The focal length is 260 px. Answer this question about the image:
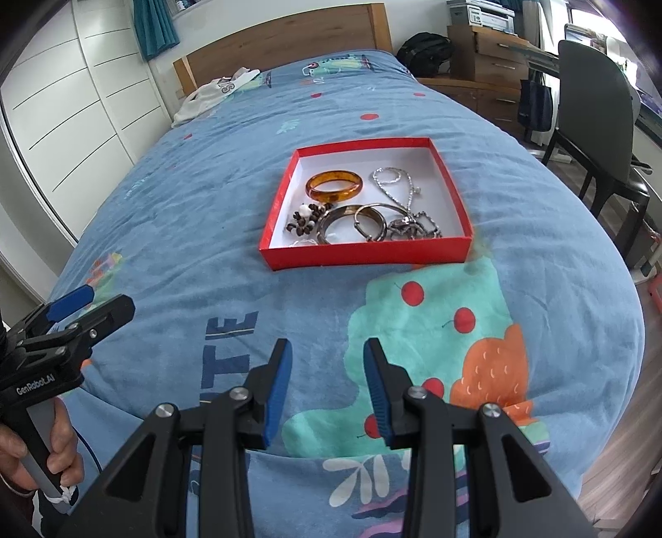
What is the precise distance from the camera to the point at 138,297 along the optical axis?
0.298 meters

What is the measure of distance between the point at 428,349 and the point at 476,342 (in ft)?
0.137

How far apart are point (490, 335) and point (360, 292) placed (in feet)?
0.402

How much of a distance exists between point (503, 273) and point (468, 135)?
330 millimetres

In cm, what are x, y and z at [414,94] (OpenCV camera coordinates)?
(28.0, -59.3, 62.0)

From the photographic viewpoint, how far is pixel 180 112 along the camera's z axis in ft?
3.834

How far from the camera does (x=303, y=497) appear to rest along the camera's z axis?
0.455 feet

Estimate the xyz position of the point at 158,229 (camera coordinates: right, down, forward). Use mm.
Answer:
(-310, -92, 388)

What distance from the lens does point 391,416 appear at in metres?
0.070

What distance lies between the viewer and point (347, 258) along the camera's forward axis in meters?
0.239

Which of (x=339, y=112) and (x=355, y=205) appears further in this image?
(x=339, y=112)

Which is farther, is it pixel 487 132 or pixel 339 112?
pixel 339 112

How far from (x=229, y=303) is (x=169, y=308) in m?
0.092

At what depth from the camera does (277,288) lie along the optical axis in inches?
9.88

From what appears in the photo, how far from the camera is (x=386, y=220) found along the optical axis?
0.268m

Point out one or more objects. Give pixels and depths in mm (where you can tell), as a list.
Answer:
- red box (364, 252): 228 mm
- amber bangle (334, 186)

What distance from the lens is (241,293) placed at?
25.6 cm
